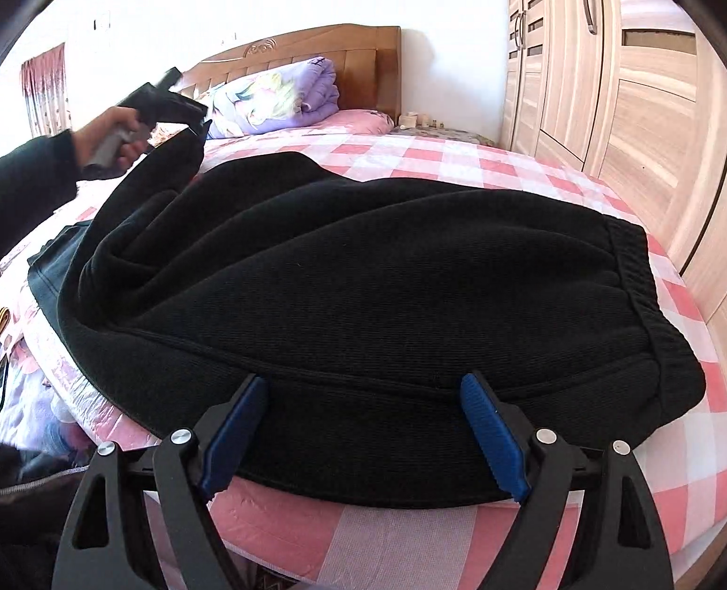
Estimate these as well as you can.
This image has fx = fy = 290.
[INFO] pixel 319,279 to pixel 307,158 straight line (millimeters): 200
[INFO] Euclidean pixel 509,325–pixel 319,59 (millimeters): 1564
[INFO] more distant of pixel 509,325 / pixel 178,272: pixel 178,272
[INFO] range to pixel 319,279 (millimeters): 158
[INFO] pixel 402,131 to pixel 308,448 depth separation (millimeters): 1290
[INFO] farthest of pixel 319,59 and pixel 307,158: pixel 319,59
